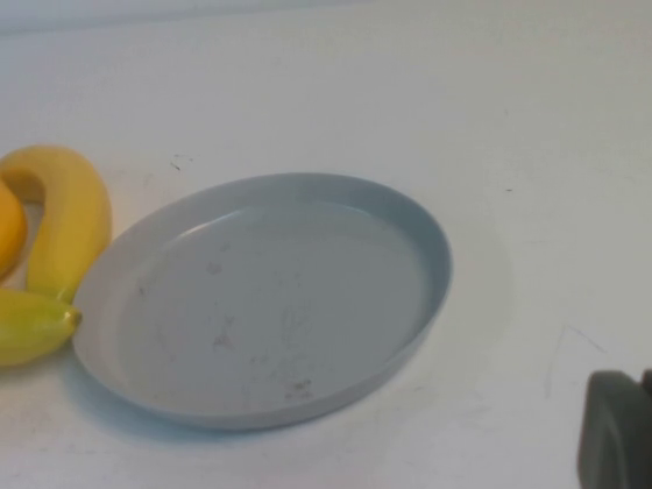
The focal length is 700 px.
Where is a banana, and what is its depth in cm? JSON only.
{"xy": [37, 323], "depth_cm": 32.4}
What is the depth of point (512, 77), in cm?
54.6
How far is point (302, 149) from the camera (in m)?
0.489
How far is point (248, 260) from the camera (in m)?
0.392
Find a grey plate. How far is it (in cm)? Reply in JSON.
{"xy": [260, 303], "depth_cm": 36.2}
